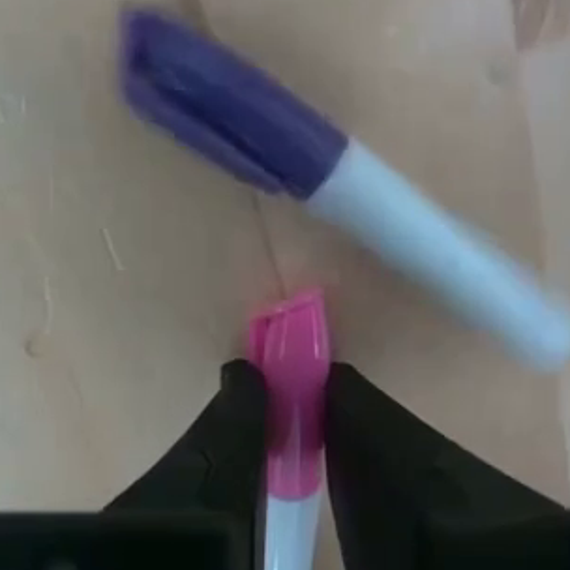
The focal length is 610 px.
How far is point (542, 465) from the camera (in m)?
0.115
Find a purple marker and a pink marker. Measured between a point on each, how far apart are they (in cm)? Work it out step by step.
Purple marker: pixel (194, 89), depth ≈ 9.1 cm
Pink marker: pixel (291, 340), depth ≈ 10.0 cm
Gap across the image ≈ 4.2 cm
Depth gap = 10.0 − 9.1 = 0.9 cm
Straight-line distance = √(gap across the image² + depth gap²) = √(4.2² + 0.9²) = 4.3 cm
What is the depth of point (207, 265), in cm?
10.6
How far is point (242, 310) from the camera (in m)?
0.109
